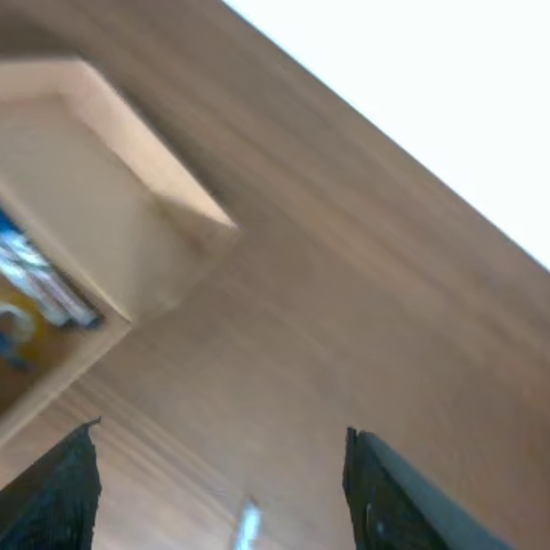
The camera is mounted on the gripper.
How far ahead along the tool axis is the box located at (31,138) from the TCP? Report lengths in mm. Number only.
311
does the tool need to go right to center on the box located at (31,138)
No
